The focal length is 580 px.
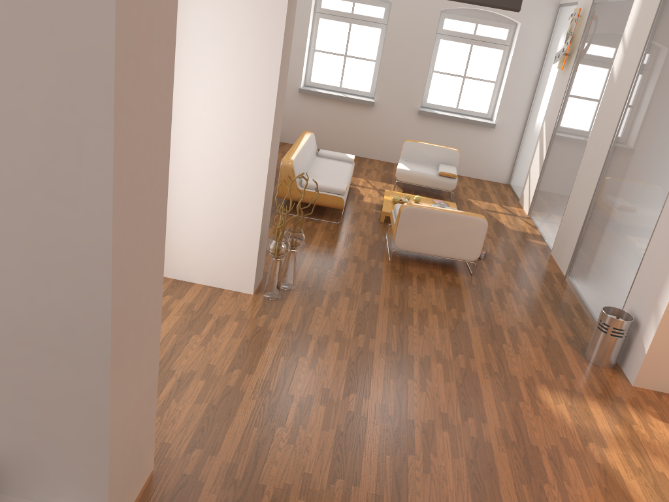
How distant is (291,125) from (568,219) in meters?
5.35

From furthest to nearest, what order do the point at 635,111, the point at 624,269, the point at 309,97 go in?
the point at 309,97, the point at 635,111, the point at 624,269

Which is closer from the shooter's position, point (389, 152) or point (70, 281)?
point (70, 281)

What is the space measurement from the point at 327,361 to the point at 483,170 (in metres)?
6.99

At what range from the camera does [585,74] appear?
7289 mm

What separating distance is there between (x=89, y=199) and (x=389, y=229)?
17.5 feet

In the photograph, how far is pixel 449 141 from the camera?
10163 millimetres

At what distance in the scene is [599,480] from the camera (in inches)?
138

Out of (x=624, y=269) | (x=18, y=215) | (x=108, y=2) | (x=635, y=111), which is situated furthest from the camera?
(x=635, y=111)

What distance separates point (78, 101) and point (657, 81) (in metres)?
5.16

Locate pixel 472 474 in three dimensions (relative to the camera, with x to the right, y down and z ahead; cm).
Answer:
(80, 130, 338)

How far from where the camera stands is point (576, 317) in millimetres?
5595

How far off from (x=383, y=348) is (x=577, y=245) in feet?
10.1

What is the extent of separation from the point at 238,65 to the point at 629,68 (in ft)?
13.3

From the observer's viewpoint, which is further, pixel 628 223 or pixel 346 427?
pixel 628 223

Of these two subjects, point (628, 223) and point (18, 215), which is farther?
point (628, 223)

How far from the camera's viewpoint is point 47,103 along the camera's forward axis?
186 centimetres

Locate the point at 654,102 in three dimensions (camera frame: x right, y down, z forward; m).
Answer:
(2.88, -1.34, 5.22)

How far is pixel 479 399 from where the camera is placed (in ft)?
13.4

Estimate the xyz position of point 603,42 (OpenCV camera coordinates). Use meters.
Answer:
(3.19, -2.47, 6.85)

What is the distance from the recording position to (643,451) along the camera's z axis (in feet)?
12.6

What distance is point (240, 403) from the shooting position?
11.9ft

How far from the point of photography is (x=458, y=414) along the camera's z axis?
3.89 meters
